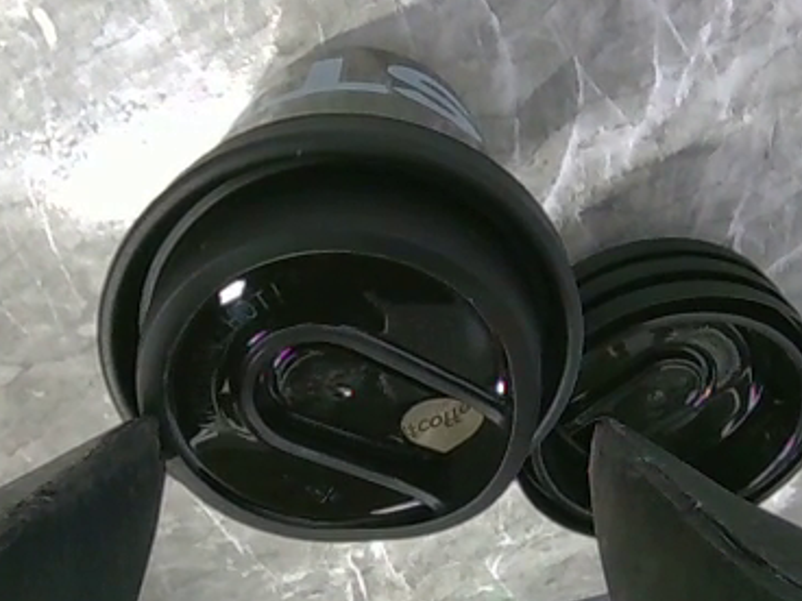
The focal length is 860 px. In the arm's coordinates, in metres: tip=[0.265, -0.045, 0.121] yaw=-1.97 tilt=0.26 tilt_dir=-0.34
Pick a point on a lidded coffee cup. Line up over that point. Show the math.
Lidded coffee cup: pixel (343, 340)
Where the gripper would land: (373, 428)
Error right in the picture ≈ -0.004 m
Error up in the picture ≈ 0.022 m
Picture right, in the arm's axes = (cos(yaw), sin(yaw)) = (cos(-1.97), sin(-1.97)) = (-0.389, -0.921)
Picture up, in the arm's axes = (-sin(yaw), cos(yaw)) = (0.921, -0.389)
Move = error right * picture right + error up * picture up = -0.004 * (-0.389, -0.921) + 0.022 * (0.921, -0.389) = (0.022, -0.005) m
Target = tip + move = (0.265, -0.045) + (0.022, -0.005) = (0.287, -0.050) m
Distance to move = sqrt(0.022^2 + (-0.005)^2) = 0.023 m
Lined up before the move (within 0.02 m)? 0.023 >= 0.02, so no
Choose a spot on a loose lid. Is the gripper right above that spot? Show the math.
Loose lid: pixel (691, 386)
Where the gripper would land: (373, 428)
Error right in the picture ≈ 0.087 m
Error up in the picture ≈ -0.054 m (measured parallel to the ground, though from here the point appears above the landing spot)
Picture right, in the arm's axes = (cos(yaw), sin(yaw)) = (cos(-1.97), sin(-1.97)) = (-0.389, -0.921)
Picture up, in the arm's axes = (-sin(yaw), cos(yaw)) = (0.921, -0.389)
Move = error right * picture right + error up * picture up = 0.087 * (-0.389, -0.921) + (-0.054) * (0.921, -0.389) = (-0.084, -0.059) m
Target = tip + move = (0.265, -0.045) + (-0.084, -0.059) = (0.181, -0.104) m
Distance to move = sqrt((-0.084)^2 + (-0.059)^2) = 0.103 m
Lined up (within 0.02 m)? 0.103 >= 0.02, so no
